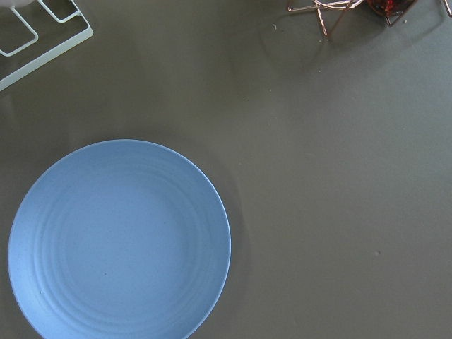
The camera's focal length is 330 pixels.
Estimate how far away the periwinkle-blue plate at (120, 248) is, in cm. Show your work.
Physical span ≈ 22.3 cm
Edges: (10, 239), (229, 239)
Span in the image = 229 - 10 = 219 px
Distance from the camera = focal length * physical span / span in the image = 330 * 22.3 / 219 = 33.6 cm
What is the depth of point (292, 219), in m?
0.381
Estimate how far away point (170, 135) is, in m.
0.390
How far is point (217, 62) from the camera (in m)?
0.410
